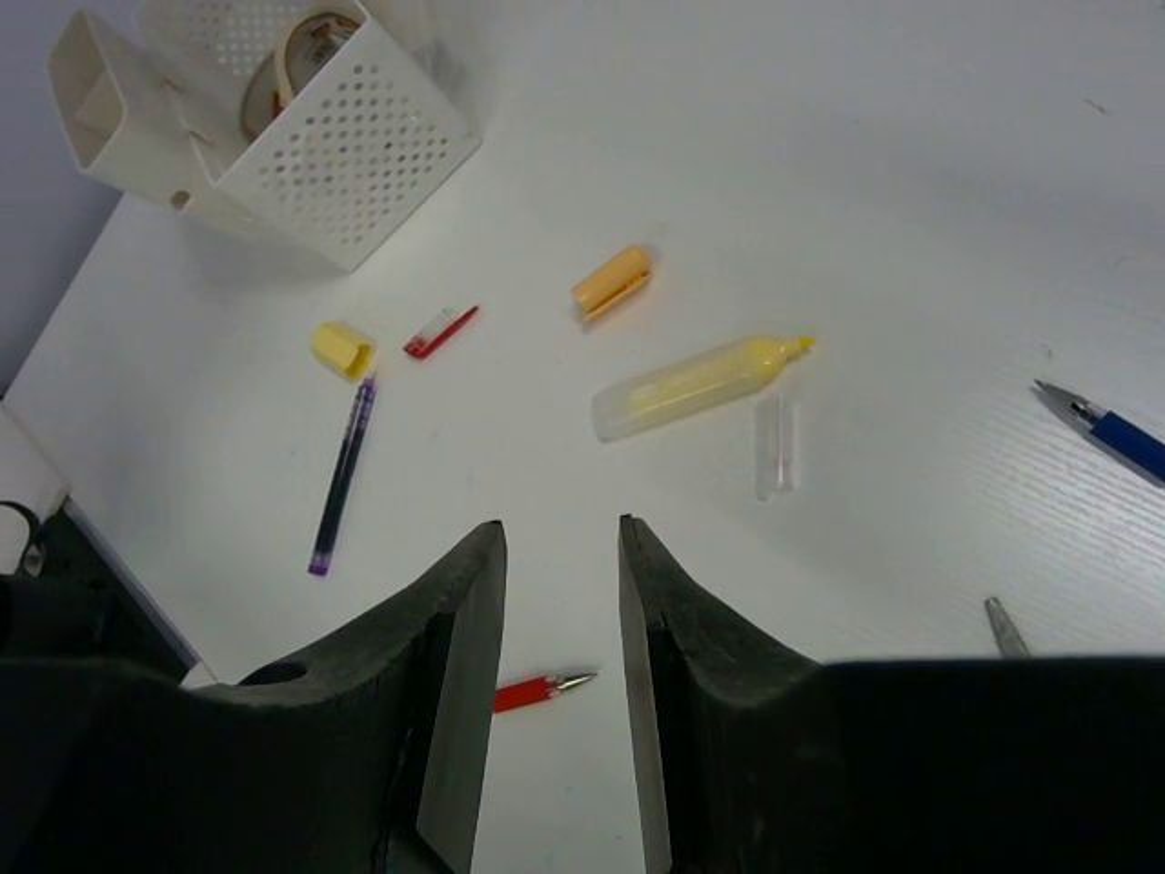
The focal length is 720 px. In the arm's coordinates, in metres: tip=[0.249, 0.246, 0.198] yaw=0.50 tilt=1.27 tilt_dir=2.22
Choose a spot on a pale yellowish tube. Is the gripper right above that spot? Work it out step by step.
Pale yellowish tube: at (738, 368)
Spot straight below the gripper: (756, 621)
Error right in the image ≈ 0.005 m (as if seen from straight overhead; perspective puts the point's pixel left of the landing spot)
Error up in the image ≈ 0.107 m
Image right, in the arm's axes = (cos(yaw), sin(yaw)) = (cos(0.50), sin(0.50)) = (0.878, 0.479)
Image up, in the arm's axes = (-sin(yaw), cos(yaw)) = (-0.479, 0.878)
Move = error right × image right + error up × image up = 0.005 × (0.878, 0.479) + 0.107 × (-0.479, 0.878) = (-0.047, 0.096) m
Goal = tip + move = (0.249, 0.246) + (-0.047, 0.096) = (0.202, 0.342) m
Distance to move = √((-0.047)² + 0.096²) = 0.107 m
Lined up (within 0.02 m)? 0.107 ≥ 0.02, so no
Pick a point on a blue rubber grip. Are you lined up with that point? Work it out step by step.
Blue rubber grip: at (1114, 432)
Spot straight below the gripper: (756, 621)
Error right in the image ≈ 0.135 m
Error up in the image ≈ 0.056 m
Image right, in the arm's axes = (cos(yaw), sin(yaw)) = (cos(0.50), sin(0.50)) = (0.878, 0.479)
Image up, in the arm's axes = (-sin(yaw), cos(yaw)) = (-0.479, 0.878)
Move = error right × image right + error up × image up = 0.135 × (0.878, 0.479) + 0.056 × (-0.479, 0.878) = (0.092, 0.114) m
Goal = tip + move = (0.249, 0.246) + (0.092, 0.114) = (0.341, 0.360) m
Distance to move = √(0.092² + 0.114²) = 0.146 m
Lined up (within 0.02 m)? 0.146 ≥ 0.02, so no
